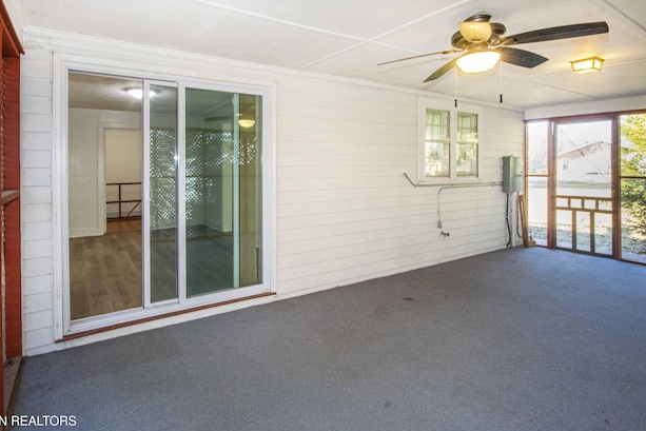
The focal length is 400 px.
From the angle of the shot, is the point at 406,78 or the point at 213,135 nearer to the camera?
the point at 213,135

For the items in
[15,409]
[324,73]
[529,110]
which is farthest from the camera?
[529,110]

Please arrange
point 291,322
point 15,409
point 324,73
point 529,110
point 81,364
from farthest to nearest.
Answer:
point 529,110, point 324,73, point 291,322, point 81,364, point 15,409

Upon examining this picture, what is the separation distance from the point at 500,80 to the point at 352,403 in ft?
13.9

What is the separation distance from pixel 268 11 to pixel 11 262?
2517 mm

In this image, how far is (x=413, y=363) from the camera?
2.99 meters

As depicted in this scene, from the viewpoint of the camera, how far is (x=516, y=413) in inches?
93.6

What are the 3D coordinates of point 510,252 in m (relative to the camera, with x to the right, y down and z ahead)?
(3.20, 0.63, 6.80)

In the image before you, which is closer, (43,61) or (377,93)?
(43,61)

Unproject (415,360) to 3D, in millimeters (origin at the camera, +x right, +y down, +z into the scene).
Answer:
(706, 1109, 3023)

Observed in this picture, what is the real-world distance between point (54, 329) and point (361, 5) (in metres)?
3.37

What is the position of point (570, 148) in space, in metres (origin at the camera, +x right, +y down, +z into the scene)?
(4.24, -1.15, 6.84)

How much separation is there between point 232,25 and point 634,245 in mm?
6594

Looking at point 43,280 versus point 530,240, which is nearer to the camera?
point 43,280

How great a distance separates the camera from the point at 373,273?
523 cm

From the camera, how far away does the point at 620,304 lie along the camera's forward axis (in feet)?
14.1

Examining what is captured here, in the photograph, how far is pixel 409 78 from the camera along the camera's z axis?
4.81 meters

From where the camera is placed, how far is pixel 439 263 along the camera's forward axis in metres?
5.99

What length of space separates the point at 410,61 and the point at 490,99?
2738mm

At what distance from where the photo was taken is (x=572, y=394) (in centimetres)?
259

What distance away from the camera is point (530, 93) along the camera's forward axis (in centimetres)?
572

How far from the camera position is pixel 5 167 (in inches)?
106

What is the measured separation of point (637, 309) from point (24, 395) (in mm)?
5434
